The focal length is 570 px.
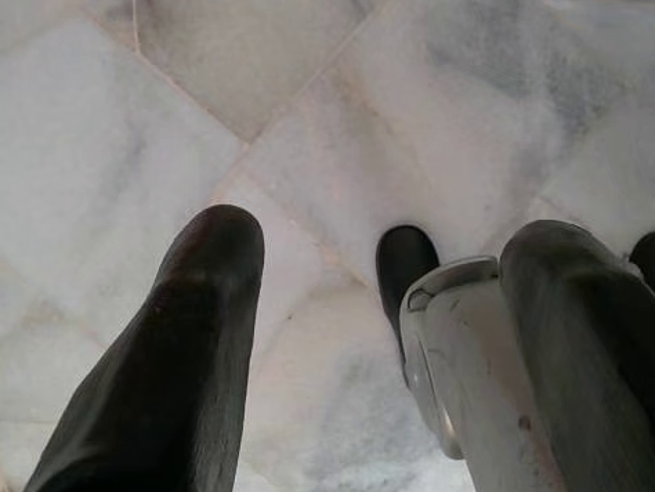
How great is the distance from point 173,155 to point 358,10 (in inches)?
10.58

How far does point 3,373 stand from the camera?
676 mm

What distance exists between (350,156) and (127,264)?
28.6 centimetres

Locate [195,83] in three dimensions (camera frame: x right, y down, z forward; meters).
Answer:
(-0.152, -0.187, 0.638)

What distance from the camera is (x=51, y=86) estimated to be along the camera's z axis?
0.650m

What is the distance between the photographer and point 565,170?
621mm

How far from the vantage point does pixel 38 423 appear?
0.677 meters

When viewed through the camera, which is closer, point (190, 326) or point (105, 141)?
point (190, 326)

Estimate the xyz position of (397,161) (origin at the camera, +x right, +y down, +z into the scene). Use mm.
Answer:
(78, -97, 630)

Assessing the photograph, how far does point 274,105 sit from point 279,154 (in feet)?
0.182

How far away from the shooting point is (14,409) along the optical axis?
2.223ft

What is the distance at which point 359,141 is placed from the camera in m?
0.631

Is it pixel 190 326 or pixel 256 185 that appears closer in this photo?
pixel 190 326

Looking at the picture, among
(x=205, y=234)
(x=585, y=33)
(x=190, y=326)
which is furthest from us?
(x=585, y=33)

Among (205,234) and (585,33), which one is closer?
(205,234)

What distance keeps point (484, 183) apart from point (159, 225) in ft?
1.229

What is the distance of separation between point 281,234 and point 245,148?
0.348 ft

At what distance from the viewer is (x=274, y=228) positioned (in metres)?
0.642

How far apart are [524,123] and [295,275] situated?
1.022 feet

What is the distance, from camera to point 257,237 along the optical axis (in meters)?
0.100

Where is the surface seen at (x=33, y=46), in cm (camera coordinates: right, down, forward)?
(-34.3, -23.3, 64.9)

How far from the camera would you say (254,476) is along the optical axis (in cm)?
65.8

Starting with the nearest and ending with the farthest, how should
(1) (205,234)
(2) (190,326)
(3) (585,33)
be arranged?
(2) (190,326) < (1) (205,234) < (3) (585,33)
